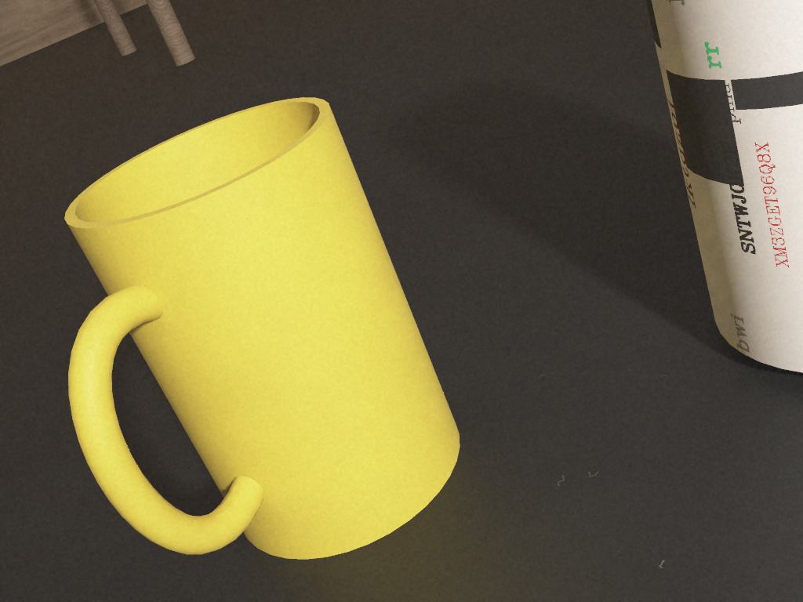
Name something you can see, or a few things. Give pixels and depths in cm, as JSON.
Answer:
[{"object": "mug", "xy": [259, 339], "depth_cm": 22.9}]

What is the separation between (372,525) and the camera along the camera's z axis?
260 mm

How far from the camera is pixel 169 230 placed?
0.703 feet

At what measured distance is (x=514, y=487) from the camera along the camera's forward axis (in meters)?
0.261

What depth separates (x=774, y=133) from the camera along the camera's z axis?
0.218 m

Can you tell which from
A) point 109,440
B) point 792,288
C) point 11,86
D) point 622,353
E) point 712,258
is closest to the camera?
point 109,440

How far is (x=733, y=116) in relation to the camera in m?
0.222

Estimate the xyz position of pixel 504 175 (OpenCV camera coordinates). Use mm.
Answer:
(54, -66, 471)

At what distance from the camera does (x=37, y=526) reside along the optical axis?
13.08 inches

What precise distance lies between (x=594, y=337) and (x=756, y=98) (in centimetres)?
11.7

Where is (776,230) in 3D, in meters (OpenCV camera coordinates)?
(0.097, -0.018, 0.232)

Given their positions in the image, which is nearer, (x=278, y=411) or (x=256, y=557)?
(x=278, y=411)

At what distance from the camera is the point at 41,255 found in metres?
0.643

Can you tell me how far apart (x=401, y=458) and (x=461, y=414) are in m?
0.048

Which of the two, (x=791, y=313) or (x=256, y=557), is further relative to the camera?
(x=256, y=557)

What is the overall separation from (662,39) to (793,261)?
0.067 metres

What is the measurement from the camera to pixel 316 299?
231mm

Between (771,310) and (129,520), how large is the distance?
7.00 inches
